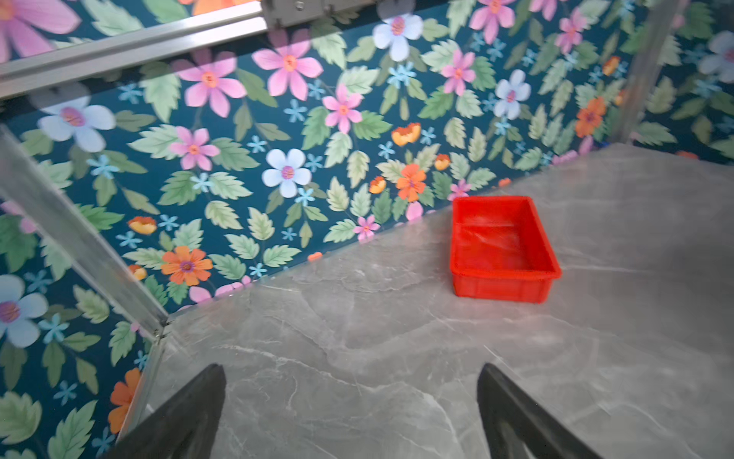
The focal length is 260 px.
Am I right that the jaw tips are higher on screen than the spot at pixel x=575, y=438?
yes

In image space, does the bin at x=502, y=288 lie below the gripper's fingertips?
no

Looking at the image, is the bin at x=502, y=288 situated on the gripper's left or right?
right

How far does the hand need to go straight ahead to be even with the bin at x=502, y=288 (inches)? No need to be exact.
around 9 inches

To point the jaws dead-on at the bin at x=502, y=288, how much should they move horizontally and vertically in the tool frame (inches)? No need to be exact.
right 8 inches / down 6 inches

